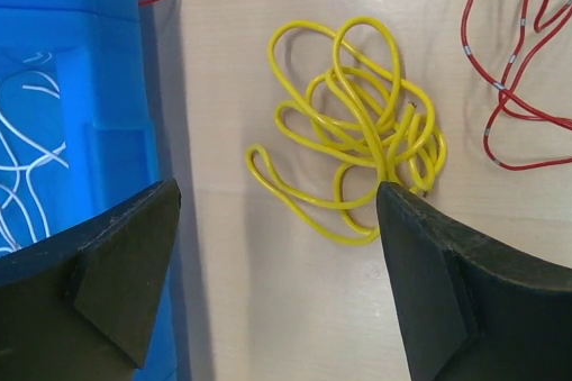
### How far laterally do the gripper fingers have to travel to be aligned with the blue bin at (19,33) (inches)?
left by 3.2 in

### Forward distance along the gripper's axis, fingertips to the blue bin at (19,33) (inches)?
approx. 1.3 in

